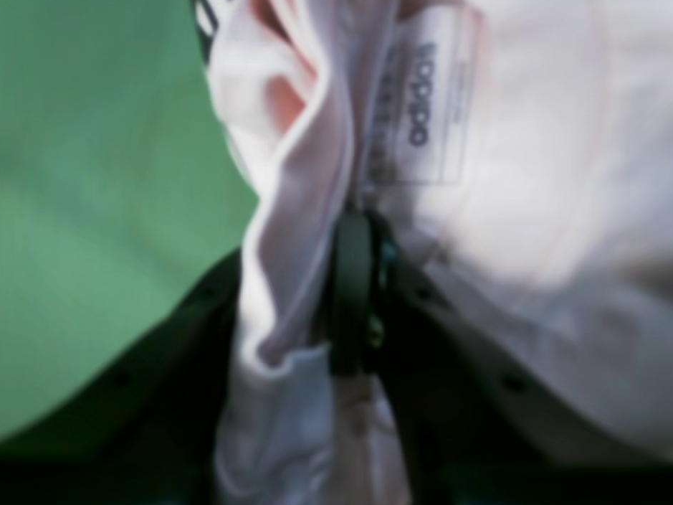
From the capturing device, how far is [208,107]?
0.143 metres

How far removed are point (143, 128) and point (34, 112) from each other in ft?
0.151

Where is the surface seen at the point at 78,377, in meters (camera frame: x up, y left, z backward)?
(-0.048, 0.099, -0.143)

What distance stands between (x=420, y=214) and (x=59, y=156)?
13.8cm

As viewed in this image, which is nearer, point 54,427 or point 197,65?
point 54,427

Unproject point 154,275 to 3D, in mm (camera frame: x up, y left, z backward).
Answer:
(-8, 68, -142)

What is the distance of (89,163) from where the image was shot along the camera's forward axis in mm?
146

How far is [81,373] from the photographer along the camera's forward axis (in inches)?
5.63

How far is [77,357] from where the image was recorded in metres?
0.143

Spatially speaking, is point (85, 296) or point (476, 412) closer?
point (476, 412)

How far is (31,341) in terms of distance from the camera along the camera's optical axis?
0.473 feet

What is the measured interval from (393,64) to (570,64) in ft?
0.163

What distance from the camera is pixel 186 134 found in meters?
0.144

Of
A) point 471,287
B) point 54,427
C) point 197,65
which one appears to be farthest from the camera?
point 197,65

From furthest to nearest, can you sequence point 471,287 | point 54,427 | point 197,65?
point 197,65, point 471,287, point 54,427

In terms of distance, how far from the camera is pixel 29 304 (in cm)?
14.5

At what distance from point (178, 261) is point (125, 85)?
0.071 metres

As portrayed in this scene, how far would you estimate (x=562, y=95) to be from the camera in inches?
4.54

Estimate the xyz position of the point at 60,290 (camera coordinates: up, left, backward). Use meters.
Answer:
(-0.015, 0.107, -0.144)

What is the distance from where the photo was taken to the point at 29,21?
14.7 cm

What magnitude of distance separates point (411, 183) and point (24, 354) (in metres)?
0.159

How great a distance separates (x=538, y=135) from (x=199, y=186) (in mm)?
113

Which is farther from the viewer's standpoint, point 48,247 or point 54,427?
point 48,247
